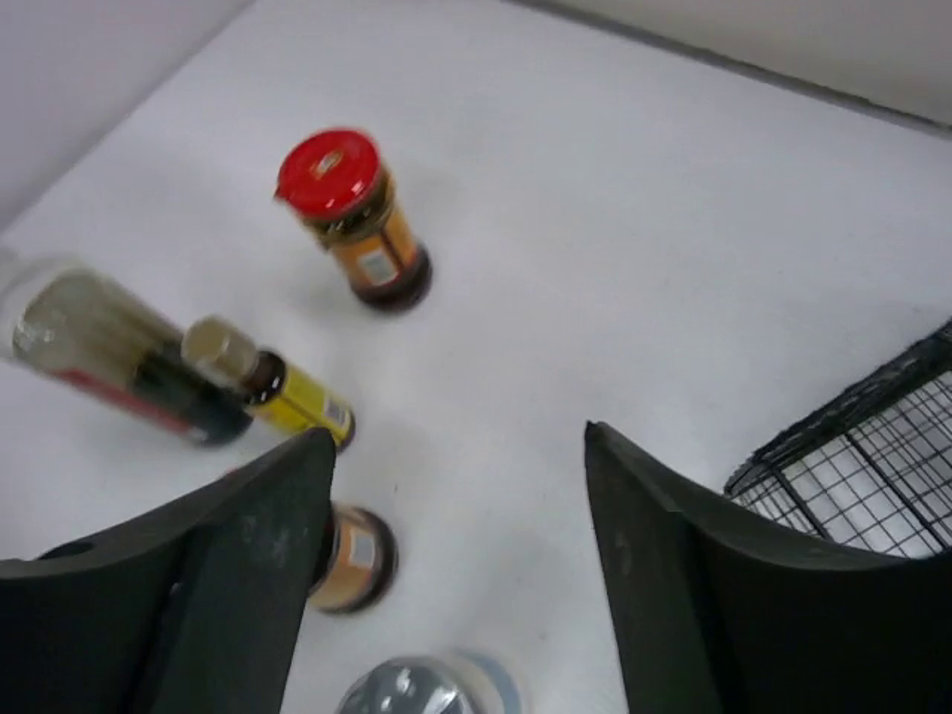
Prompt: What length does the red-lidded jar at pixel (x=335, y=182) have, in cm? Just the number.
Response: 13.6

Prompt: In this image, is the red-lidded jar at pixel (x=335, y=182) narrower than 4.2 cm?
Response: no

